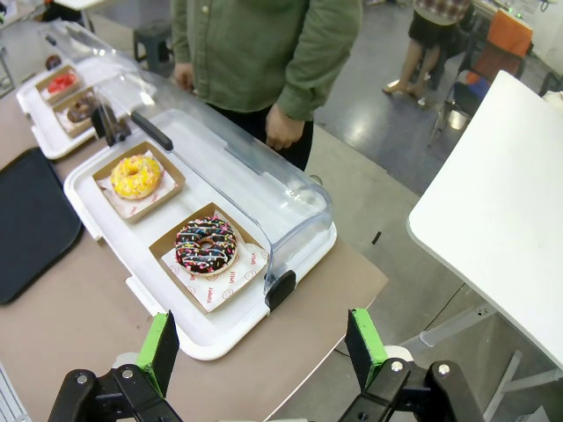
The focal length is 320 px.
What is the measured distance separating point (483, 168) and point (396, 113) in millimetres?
1700

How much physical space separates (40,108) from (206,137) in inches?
26.11

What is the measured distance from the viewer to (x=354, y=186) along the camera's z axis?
1755mm

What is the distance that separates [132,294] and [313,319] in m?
0.280

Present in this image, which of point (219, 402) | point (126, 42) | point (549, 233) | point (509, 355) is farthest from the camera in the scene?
point (126, 42)

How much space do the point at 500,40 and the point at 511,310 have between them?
213.2 centimetres

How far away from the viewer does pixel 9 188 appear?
0.527m

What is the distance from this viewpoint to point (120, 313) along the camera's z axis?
42.7 centimetres

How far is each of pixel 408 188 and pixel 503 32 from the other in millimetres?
1394

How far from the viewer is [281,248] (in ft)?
1.114

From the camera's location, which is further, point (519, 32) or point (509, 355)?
point (519, 32)

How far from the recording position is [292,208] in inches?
14.05

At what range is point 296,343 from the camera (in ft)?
1.417

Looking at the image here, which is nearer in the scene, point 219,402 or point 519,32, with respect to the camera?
point 219,402

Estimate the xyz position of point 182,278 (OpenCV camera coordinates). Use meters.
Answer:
(-0.149, 0.091, 0.457)

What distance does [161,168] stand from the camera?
564 mm

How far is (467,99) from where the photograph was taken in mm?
1839

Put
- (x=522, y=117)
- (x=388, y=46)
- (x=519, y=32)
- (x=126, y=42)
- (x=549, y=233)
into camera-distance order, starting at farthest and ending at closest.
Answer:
1. (x=388, y=46)
2. (x=126, y=42)
3. (x=519, y=32)
4. (x=522, y=117)
5. (x=549, y=233)

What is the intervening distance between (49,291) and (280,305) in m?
0.391

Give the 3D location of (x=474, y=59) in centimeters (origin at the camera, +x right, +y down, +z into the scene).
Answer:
(144.6, -118.9, 186.5)

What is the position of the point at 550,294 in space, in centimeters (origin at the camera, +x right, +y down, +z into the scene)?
(59.2, 17.0, 50.5)

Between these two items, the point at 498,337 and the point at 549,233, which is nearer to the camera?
the point at 549,233

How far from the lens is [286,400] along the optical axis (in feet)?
1.267
